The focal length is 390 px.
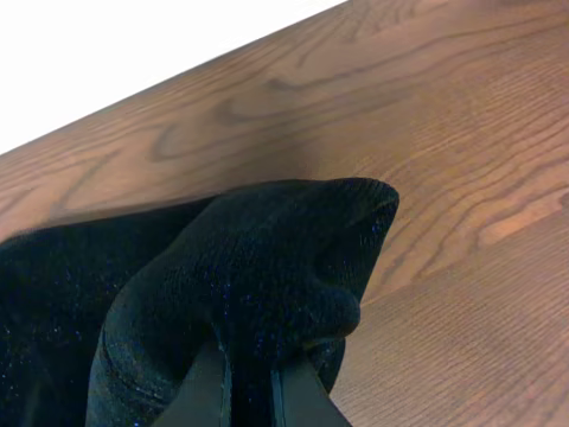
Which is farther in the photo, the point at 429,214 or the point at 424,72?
the point at 424,72

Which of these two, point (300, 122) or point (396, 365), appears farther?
point (300, 122)

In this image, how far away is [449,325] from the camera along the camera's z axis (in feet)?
1.317

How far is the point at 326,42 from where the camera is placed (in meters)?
0.493

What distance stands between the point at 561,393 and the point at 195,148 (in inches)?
17.75

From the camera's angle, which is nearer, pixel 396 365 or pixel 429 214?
pixel 396 365

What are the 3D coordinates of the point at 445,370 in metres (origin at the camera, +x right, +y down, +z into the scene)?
(0.157, 0.155, 0.390)

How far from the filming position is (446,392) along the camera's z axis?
385mm

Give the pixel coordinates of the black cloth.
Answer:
[259, 261]

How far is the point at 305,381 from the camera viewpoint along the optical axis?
0.214 ft

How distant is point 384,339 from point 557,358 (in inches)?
6.50

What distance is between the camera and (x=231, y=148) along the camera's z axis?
0.454 metres

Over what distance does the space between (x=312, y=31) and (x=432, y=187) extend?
24.9 cm

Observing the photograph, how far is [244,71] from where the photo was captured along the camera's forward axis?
1.581 feet

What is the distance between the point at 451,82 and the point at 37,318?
0.540m

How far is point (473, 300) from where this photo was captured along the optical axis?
16.06 inches

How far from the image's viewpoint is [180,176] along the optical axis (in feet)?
1.461

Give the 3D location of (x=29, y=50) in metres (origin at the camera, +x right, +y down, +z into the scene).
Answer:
(-0.246, -0.158, 0.349)
